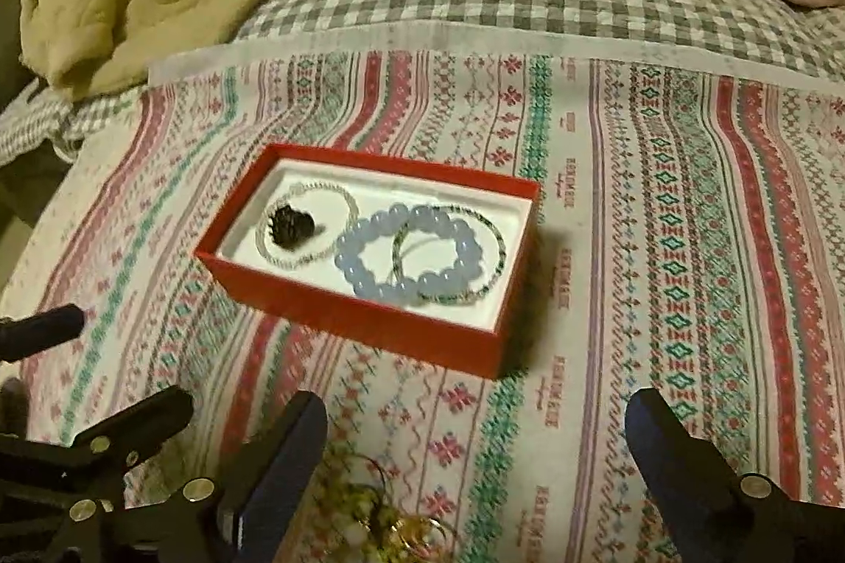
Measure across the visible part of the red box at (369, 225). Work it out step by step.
Physical size ≈ 10.6 cm
Endpoints: (341, 335), (388, 156)
Apparent size = √((388 − 341)² + (335 − 156)²) = 185 px
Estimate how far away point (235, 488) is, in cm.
7.1
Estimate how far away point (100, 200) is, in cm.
36.3
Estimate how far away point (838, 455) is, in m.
0.181
